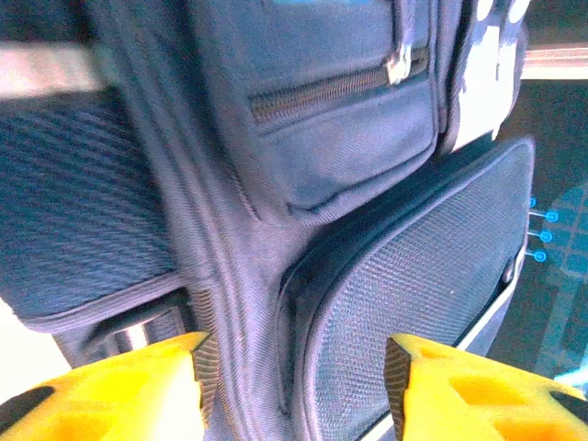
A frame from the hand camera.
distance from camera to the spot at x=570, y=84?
I'd say 63.6 centimetres.
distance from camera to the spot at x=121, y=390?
I'd say 7.2 centimetres.
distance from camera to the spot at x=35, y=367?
I'd say 14.3 centimetres.
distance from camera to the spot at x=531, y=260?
I'd say 64.4 centimetres.
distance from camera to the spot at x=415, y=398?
I'd say 7.1 centimetres.
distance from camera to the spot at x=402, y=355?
I'd say 7.8 centimetres.
